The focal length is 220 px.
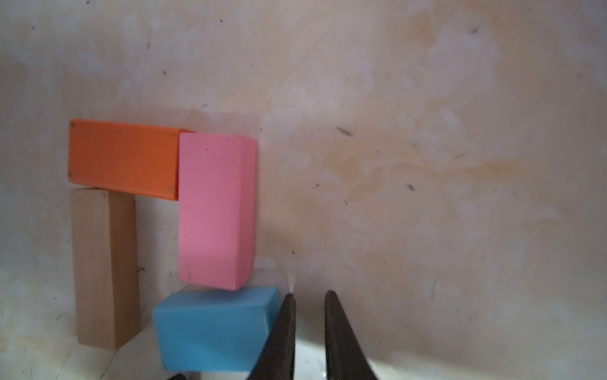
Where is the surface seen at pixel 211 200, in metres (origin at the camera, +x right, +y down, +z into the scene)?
(-0.038, 0.004, 0.091)

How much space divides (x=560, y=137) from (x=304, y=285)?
11.2cm

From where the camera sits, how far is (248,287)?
0.349ft

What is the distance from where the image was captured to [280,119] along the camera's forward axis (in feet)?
0.32

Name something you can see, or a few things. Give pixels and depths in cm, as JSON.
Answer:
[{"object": "light pink block", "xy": [215, 210], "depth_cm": 9.1}, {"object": "orange block", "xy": [122, 157], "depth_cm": 9.8}, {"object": "tan wood block", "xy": [102, 267], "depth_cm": 10.8}, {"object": "light blue block", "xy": [212, 331], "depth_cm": 9.6}]

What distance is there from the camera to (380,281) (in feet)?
0.31

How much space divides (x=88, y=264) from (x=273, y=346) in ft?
0.35

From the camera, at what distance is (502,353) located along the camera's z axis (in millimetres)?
86

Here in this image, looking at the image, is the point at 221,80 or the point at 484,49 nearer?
the point at 484,49

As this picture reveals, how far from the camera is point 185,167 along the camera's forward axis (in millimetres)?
92

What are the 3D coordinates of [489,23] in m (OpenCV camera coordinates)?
(0.069, -0.058, 0.079)

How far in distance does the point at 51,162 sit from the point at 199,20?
116 mm

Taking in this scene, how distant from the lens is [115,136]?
0.321 ft

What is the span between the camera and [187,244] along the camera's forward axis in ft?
0.31

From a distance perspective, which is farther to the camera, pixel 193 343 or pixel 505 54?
pixel 193 343

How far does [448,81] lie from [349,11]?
4.8 centimetres

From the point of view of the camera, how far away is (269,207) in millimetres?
101
